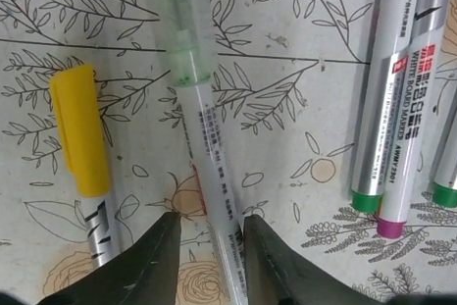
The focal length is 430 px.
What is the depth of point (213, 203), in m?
0.148
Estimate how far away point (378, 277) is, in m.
0.171
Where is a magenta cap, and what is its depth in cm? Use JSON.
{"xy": [390, 228], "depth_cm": 15.2}
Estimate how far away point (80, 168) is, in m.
0.135
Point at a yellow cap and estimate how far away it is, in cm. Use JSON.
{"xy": [76, 106], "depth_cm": 12.8}
